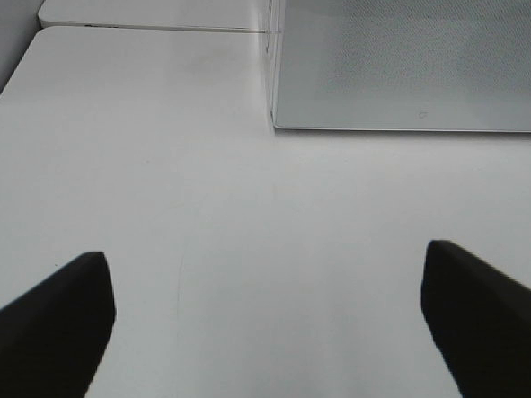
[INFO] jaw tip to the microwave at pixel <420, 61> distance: 41.4 cm
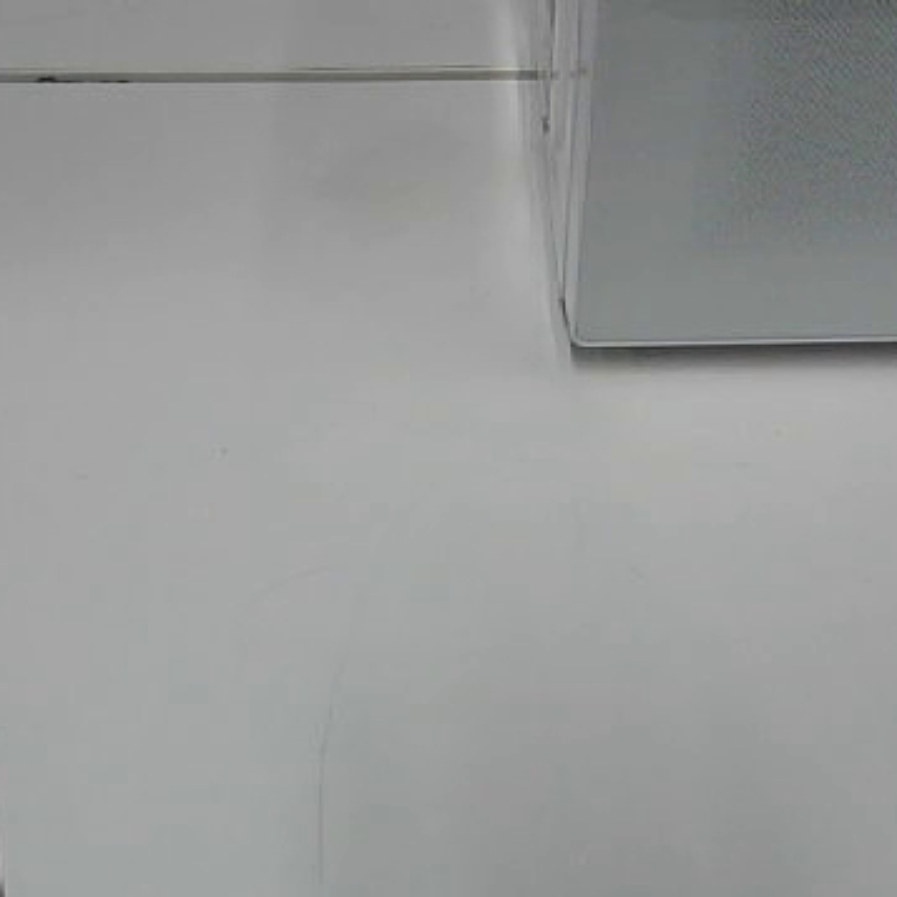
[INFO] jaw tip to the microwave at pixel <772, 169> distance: 40.1 cm
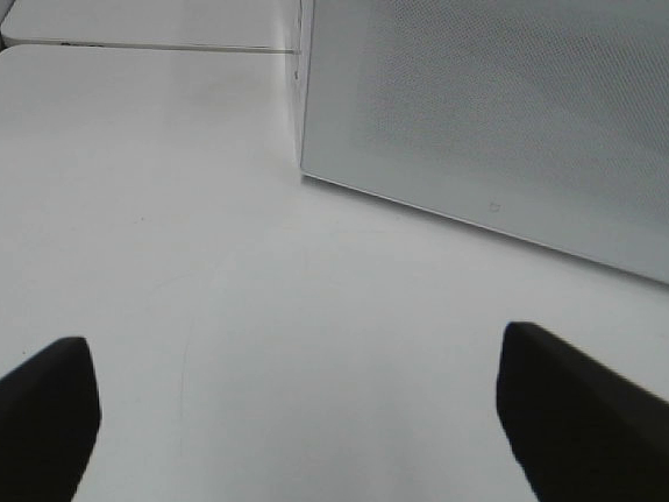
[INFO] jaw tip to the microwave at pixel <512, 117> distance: 34.3 cm
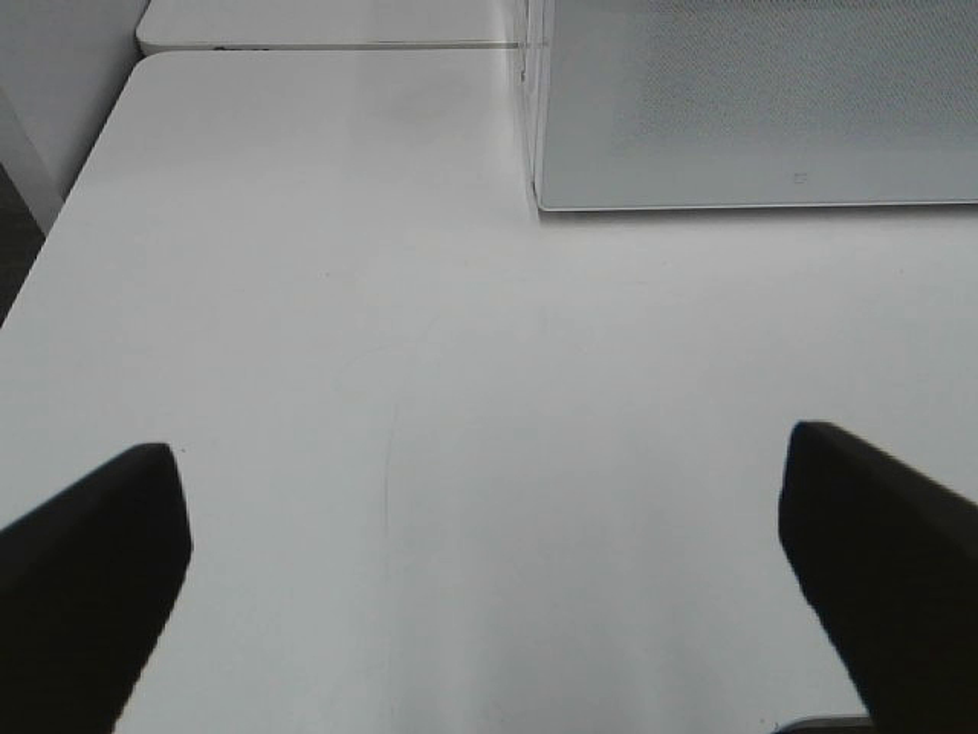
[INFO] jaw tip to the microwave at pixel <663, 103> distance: 40.3 cm
